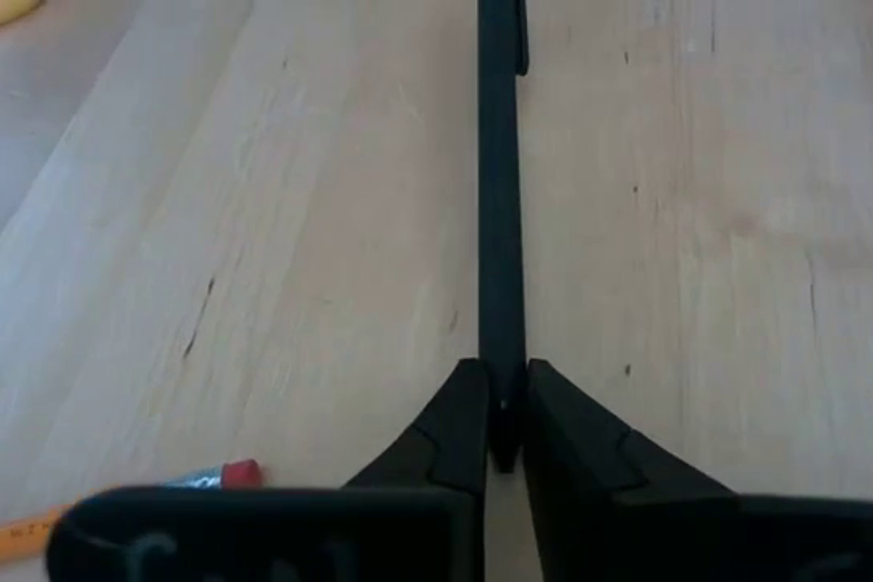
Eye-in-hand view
How far away from the fingertips is the pen near (500,193)? Write numbers in words.
Two inches

